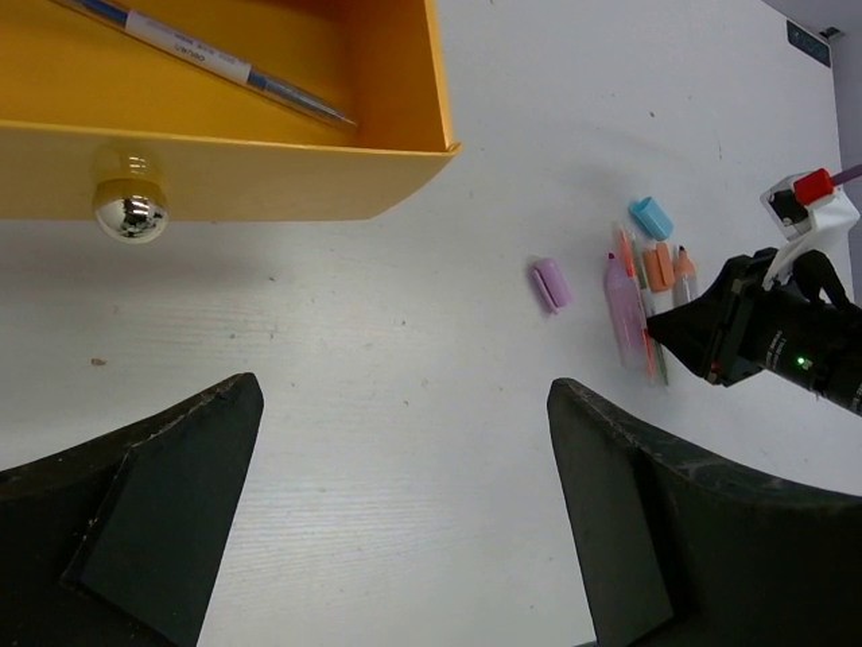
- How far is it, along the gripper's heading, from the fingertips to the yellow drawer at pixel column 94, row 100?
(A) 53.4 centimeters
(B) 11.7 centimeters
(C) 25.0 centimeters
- B
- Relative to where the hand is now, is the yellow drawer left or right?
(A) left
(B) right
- A
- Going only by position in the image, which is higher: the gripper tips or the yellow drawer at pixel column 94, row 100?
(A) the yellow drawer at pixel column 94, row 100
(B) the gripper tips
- A
